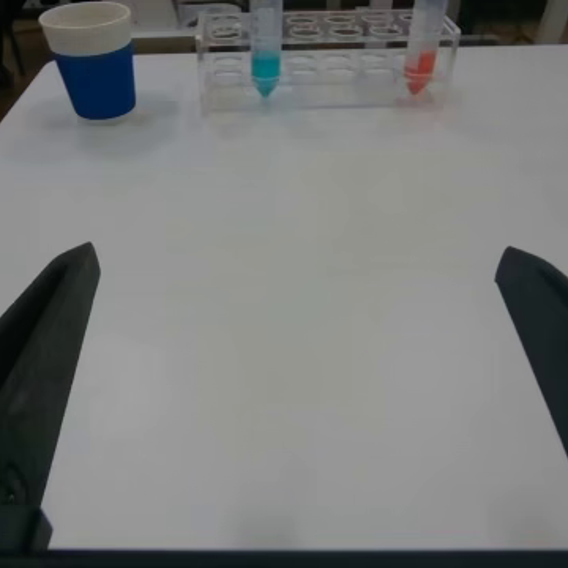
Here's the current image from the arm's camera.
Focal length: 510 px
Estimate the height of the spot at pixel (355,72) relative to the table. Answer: 2.0 cm
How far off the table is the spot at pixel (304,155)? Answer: 0.0 cm
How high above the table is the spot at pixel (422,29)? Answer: 7.1 cm
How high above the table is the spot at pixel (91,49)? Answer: 7.2 cm
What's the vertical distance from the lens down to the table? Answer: 22.4 cm
